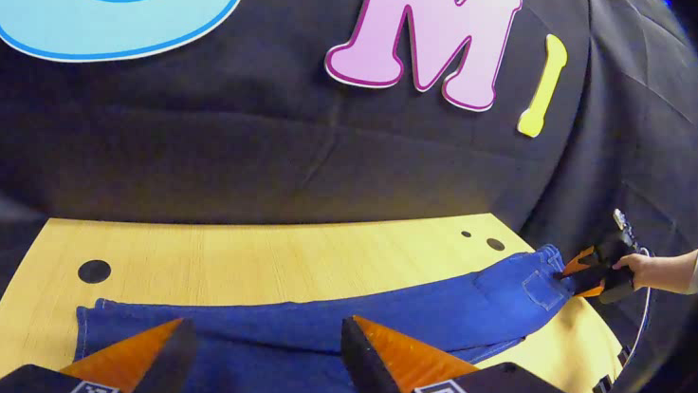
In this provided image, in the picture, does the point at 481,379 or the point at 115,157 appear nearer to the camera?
the point at 481,379

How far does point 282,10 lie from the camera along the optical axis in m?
0.265

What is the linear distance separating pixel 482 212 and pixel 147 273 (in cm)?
81.2

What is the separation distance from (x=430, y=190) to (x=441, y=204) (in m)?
0.087

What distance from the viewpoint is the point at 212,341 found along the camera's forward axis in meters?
0.301

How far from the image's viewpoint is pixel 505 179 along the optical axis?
28.59 inches

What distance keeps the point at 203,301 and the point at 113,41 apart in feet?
1.246

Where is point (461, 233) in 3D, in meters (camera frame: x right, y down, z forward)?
(0.282, 0.101, 0.714)

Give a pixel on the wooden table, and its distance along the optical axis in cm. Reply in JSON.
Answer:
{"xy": [272, 257], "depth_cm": 47.4}

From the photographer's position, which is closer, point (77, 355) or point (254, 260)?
point (77, 355)

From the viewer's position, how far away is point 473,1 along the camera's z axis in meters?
0.351

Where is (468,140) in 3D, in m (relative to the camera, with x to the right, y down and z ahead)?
(0.239, -0.118, 0.551)

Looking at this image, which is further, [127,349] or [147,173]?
[147,173]

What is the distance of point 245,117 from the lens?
343 millimetres

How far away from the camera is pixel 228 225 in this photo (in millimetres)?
504

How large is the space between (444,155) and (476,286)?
0.287 meters

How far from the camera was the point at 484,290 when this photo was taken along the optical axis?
1.711 ft

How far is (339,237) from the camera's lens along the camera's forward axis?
0.572m

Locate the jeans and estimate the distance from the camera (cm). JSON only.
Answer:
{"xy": [320, 333], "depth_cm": 36.4}
